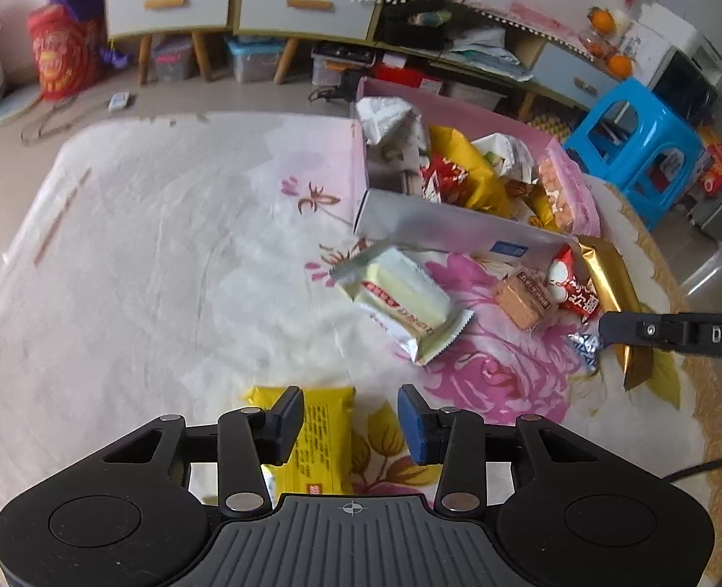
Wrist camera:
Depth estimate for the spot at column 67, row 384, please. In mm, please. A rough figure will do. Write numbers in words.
one hundred sixty-eight millimetres
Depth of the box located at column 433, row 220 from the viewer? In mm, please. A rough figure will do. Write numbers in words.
two hundred fifty-seven millimetres
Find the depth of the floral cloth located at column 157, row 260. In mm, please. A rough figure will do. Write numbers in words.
two hundred twenty-nine millimetres
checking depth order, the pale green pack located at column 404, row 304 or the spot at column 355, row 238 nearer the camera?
the pale green pack located at column 404, row 304
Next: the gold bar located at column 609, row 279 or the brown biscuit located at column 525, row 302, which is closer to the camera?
the gold bar
